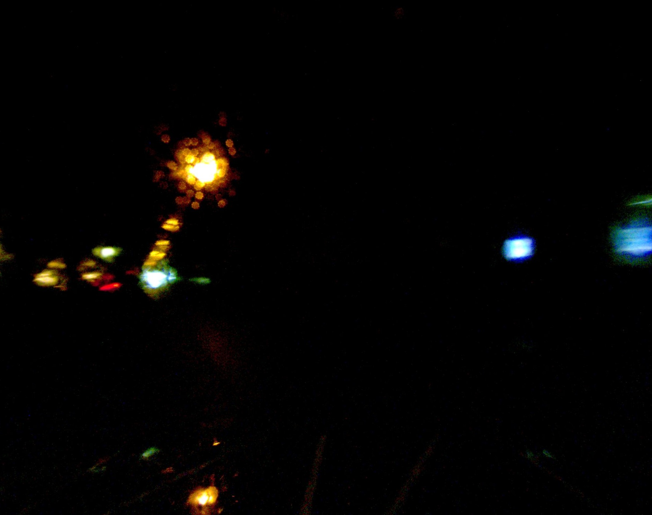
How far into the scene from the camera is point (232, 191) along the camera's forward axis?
4949cm

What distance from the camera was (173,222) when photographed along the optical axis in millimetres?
47505

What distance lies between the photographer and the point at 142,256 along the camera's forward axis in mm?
65811

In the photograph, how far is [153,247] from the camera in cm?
7311

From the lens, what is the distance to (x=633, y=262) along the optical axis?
9389 millimetres

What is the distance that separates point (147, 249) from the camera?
220 ft

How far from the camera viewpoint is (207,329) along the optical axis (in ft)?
31.1

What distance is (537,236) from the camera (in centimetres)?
1118

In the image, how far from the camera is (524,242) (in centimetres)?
1212
